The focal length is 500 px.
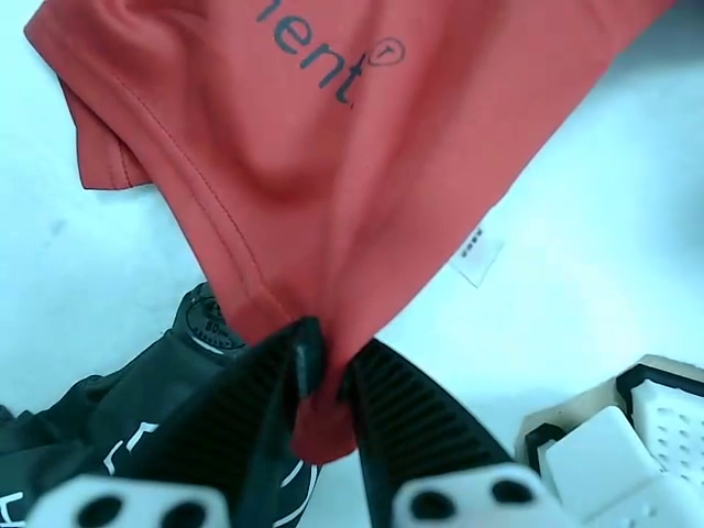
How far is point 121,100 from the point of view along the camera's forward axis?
0.670 ft

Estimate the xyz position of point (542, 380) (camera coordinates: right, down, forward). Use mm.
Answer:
(95, 59, 248)

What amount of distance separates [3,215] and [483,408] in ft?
0.858

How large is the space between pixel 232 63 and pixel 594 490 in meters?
0.218

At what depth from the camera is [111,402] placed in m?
0.250

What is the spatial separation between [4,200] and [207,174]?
0.413 feet

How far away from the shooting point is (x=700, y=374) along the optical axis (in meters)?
0.238

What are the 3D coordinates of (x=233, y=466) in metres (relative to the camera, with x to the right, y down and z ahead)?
(-0.020, 0.035, 0.084)

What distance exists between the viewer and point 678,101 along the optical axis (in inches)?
7.92

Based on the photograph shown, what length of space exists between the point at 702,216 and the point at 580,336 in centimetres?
7.3

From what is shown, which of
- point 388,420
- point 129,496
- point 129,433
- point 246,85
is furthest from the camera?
point 129,433

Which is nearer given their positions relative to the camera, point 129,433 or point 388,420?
point 388,420

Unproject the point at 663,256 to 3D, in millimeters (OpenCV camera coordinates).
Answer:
(138, -2, 222)

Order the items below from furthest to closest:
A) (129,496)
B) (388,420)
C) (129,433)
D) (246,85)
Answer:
1. (129,433)
2. (246,85)
3. (388,420)
4. (129,496)

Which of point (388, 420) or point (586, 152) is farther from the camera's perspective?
point (586, 152)

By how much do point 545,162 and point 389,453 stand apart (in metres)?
0.166

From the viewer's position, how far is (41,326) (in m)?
0.269

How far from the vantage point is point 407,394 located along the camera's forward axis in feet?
0.344

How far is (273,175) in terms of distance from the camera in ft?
0.608

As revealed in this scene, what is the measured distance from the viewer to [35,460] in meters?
0.266

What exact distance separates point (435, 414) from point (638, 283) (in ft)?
0.568

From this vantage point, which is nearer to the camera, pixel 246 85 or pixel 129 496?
pixel 129 496

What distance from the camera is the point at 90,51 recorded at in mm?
204
